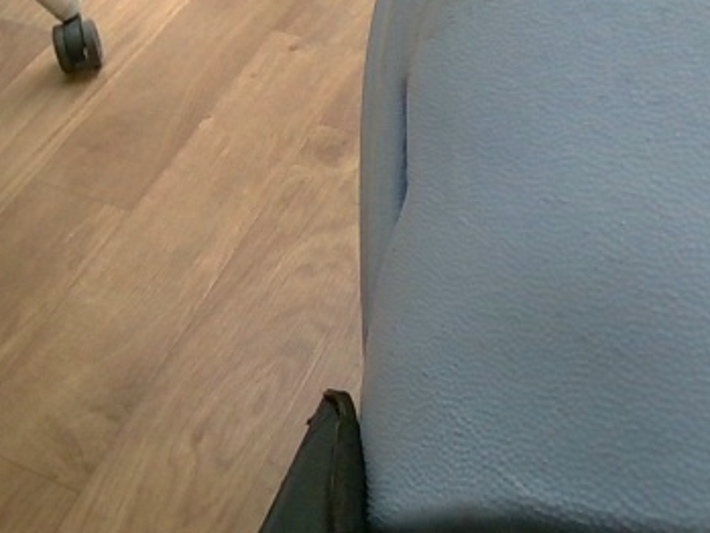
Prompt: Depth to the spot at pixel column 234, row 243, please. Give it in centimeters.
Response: 68.5 centimeters.

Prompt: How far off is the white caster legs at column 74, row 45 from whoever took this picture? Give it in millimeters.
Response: 809 millimeters.

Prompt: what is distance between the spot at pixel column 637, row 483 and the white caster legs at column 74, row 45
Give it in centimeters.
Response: 84.2 centimeters.

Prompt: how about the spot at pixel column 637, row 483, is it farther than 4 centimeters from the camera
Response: Yes.

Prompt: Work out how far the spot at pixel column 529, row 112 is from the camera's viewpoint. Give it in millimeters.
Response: 85 millimeters.

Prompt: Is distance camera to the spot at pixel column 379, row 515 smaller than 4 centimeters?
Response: No.

